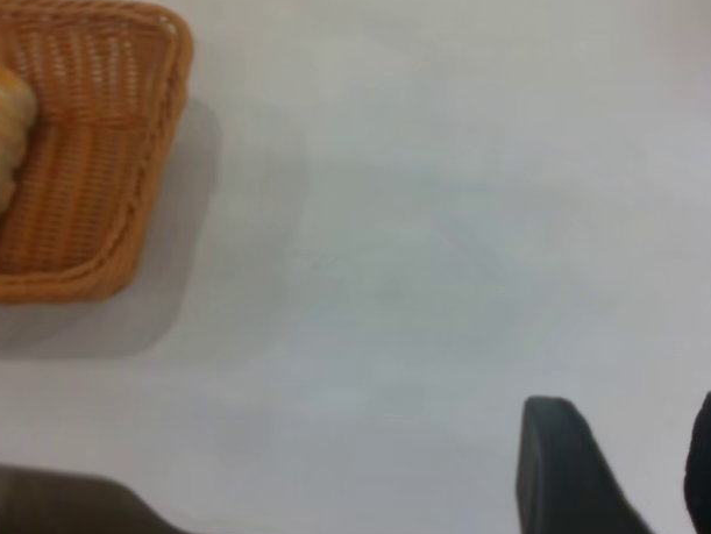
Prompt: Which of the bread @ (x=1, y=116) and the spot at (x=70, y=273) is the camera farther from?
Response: The bread @ (x=1, y=116).

